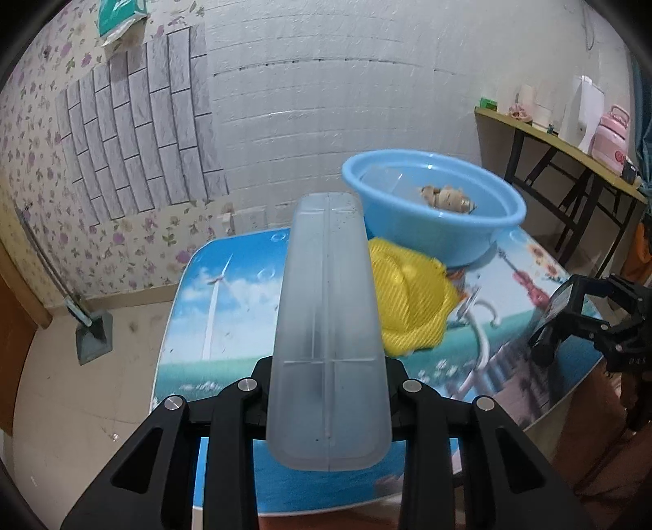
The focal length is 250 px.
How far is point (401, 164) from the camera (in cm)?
37.7
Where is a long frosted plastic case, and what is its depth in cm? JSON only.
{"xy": [329, 420], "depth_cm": 6.4}
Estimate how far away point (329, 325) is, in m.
0.083
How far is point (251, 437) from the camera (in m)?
0.065
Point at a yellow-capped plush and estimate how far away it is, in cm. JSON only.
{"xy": [415, 293], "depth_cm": 18.7}
